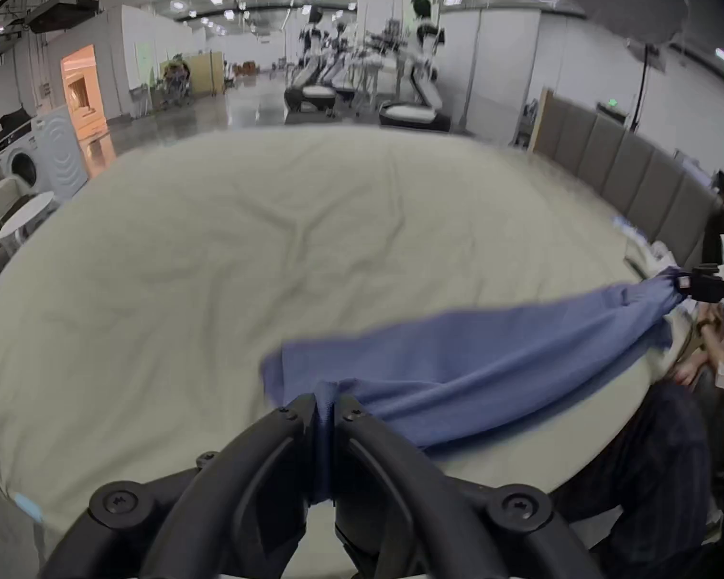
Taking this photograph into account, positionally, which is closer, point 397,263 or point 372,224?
point 397,263

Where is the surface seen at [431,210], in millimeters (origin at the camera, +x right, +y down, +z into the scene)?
(132, -147, 490)

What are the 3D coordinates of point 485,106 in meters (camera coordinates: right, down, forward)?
(1.591, -2.186, 2.644)

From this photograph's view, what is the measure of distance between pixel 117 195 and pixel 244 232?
0.45 meters

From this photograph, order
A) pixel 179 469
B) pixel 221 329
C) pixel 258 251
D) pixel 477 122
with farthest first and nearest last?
pixel 477 122, pixel 258 251, pixel 221 329, pixel 179 469

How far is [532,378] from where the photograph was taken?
0.20 meters

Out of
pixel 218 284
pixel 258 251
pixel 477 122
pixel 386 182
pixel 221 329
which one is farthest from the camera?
pixel 477 122

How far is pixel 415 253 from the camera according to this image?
0.39 meters

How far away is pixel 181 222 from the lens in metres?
0.39

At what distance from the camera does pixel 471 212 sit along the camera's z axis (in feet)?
1.68

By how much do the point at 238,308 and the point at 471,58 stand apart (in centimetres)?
402.4

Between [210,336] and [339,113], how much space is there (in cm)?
393.9

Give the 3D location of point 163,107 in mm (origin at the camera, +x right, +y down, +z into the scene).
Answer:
(-4534, -4323, 4222)

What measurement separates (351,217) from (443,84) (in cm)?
425.1

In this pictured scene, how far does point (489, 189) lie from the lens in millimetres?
627

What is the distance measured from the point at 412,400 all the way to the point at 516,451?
0.13 m

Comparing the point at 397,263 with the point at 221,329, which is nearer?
the point at 221,329

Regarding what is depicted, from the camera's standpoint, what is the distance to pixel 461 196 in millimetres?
562

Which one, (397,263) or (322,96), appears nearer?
(397,263)

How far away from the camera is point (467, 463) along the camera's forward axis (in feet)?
0.61

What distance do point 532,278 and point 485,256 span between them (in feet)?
0.28

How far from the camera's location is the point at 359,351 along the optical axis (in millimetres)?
247

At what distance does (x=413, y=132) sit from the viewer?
98.6cm
